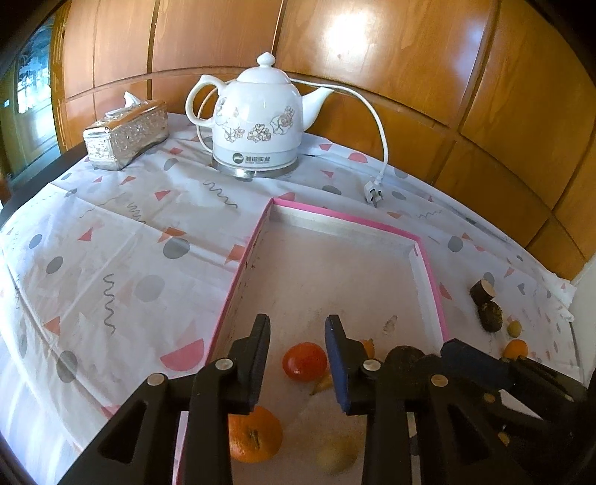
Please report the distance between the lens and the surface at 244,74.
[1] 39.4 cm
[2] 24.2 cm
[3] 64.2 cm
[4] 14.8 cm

2

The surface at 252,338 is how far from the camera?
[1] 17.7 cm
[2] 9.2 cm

2

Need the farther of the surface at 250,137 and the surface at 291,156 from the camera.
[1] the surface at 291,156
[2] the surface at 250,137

1

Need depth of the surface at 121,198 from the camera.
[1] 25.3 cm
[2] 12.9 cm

1

